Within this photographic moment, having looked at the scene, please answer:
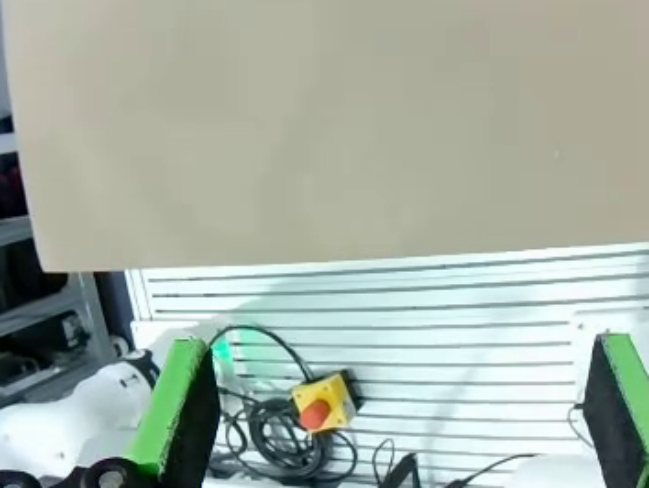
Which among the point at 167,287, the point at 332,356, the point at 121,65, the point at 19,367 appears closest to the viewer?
the point at 121,65

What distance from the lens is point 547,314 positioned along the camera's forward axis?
33.98 inches

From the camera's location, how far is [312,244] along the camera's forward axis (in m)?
0.856

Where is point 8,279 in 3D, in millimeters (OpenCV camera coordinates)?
(-1282, 164, 2500)

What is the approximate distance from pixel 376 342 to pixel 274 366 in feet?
0.677

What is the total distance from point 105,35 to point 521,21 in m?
0.634

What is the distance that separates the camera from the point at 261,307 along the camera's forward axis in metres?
1.103

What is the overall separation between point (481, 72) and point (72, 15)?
0.680m

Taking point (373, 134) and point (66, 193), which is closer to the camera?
point (373, 134)

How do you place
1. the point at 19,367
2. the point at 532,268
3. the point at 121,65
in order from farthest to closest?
the point at 19,367 → the point at 121,65 → the point at 532,268

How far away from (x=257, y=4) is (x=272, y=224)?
0.943ft

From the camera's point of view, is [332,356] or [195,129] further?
[332,356]

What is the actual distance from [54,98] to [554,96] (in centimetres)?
80.9

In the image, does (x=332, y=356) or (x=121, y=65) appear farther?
(x=332, y=356)

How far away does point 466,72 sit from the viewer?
2.308 feet

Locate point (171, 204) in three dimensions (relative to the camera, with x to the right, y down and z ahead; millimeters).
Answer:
(-226, -56, 964)

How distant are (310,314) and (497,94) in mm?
501

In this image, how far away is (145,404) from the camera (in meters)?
1.041

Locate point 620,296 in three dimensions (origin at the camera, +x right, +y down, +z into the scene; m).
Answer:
(0.381, 0.073, 0.805)

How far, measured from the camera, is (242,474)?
1201 mm

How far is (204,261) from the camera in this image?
0.955m

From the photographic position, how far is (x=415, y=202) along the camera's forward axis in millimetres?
771

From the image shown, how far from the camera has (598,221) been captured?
67.0 cm
